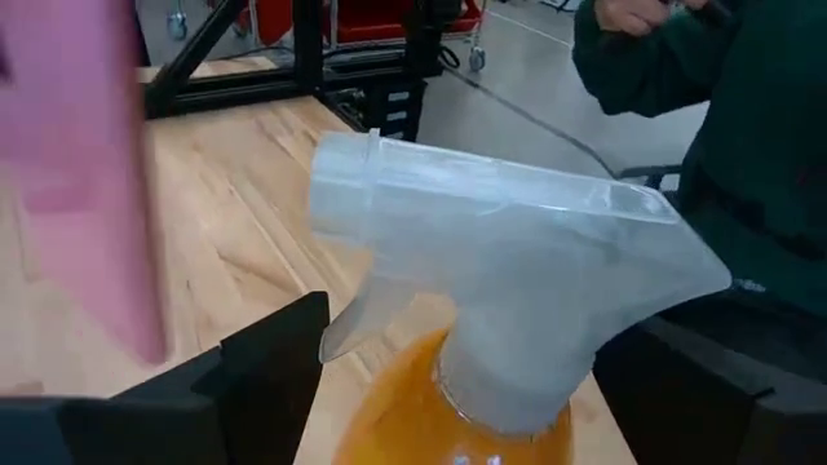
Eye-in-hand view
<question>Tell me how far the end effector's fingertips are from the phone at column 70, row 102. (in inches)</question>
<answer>Something like 4.2 inches.</answer>
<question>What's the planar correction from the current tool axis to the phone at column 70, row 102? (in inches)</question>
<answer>Go 3.7 inches left and 2.0 inches up.</answer>
